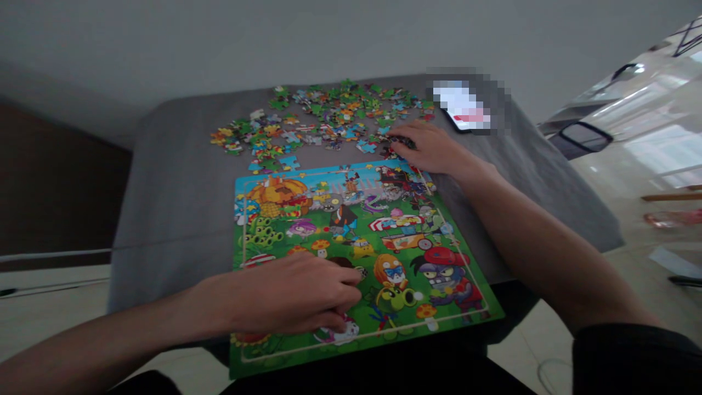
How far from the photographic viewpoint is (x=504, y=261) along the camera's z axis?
222 mm

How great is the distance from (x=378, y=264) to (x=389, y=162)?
206 millimetres

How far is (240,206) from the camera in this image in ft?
0.809

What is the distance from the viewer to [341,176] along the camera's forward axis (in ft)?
0.912

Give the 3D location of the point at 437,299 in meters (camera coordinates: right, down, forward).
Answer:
(0.094, 0.158, 0.205)

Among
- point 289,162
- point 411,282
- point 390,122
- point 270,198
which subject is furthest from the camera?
point 390,122

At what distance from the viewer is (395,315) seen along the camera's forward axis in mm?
197

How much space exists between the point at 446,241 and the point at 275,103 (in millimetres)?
420

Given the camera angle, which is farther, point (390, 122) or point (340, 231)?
point (390, 122)

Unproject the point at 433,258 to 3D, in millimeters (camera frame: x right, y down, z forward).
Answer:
(99, 102, 225)

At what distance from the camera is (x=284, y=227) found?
0.238 meters

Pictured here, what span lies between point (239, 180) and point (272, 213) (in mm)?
90

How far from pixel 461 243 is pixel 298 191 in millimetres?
247

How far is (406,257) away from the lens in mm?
226

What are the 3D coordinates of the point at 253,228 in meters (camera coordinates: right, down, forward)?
(-0.137, 0.054, 0.235)

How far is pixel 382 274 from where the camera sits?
0.709 ft

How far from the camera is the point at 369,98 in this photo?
0.347 meters

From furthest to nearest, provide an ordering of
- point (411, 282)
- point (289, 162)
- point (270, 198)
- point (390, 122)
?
1. point (390, 122)
2. point (289, 162)
3. point (270, 198)
4. point (411, 282)

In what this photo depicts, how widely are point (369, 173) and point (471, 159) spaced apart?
139mm

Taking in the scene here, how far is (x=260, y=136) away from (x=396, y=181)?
0.249 m

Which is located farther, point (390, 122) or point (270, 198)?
point (390, 122)

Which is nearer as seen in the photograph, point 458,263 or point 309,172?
point 458,263

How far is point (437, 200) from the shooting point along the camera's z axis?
26.4cm
